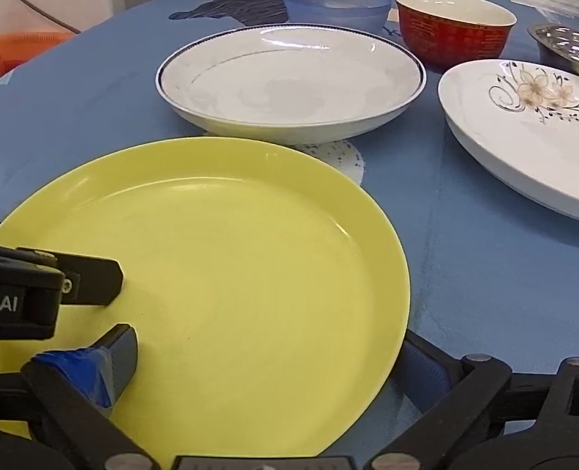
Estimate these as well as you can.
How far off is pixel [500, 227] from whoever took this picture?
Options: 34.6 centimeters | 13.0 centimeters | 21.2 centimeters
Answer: 21.2 centimeters
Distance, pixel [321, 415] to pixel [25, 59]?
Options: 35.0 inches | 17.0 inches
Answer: 35.0 inches
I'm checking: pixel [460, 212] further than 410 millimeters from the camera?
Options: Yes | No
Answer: No
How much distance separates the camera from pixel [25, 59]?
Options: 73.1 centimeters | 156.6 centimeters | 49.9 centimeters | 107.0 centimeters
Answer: 73.1 centimeters
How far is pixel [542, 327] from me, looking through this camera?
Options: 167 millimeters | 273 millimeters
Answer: 167 millimeters
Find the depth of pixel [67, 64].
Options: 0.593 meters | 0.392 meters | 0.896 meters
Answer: 0.392 meters
